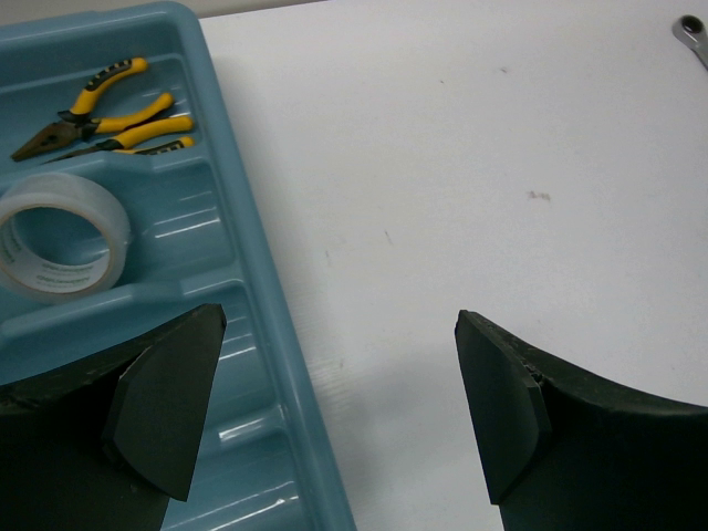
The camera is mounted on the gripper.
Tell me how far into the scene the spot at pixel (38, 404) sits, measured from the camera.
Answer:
6.4 cm
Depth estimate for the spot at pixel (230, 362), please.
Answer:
36.5 cm
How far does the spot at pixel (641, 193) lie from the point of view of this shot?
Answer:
48.2 cm
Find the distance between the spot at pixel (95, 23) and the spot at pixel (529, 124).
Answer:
44.6 cm
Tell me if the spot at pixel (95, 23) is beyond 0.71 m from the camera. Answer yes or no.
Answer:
no
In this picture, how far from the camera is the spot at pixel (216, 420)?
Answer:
33.4 cm
